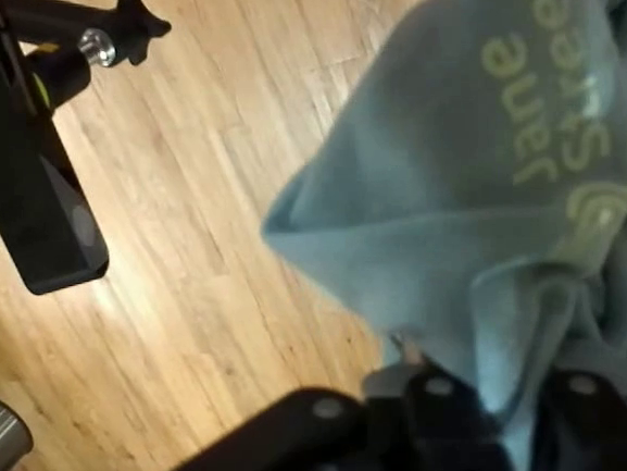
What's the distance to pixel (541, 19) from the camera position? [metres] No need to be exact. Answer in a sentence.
Pixel (541, 19) is at a depth of 0.14 m.

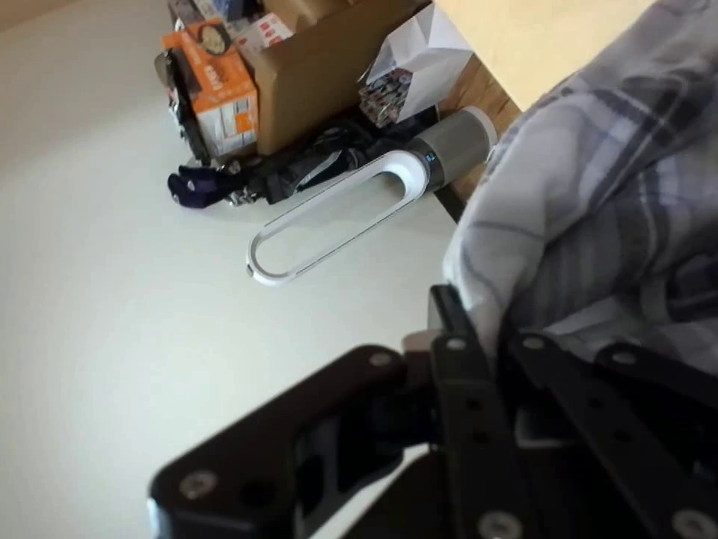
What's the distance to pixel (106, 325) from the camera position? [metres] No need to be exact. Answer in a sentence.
Pixel (106, 325) is at a depth of 2.15 m.

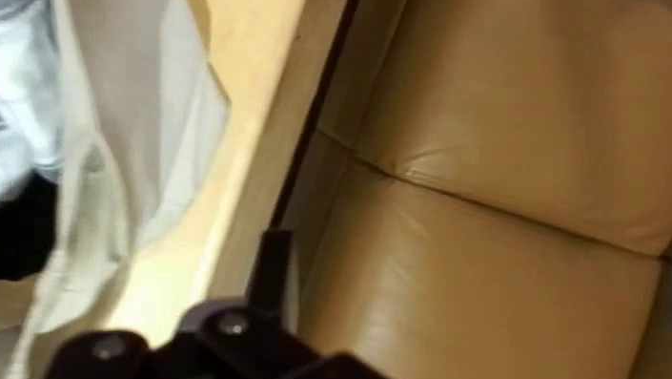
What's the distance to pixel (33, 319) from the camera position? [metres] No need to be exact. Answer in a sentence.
Pixel (33, 319) is at a depth of 0.34 m.

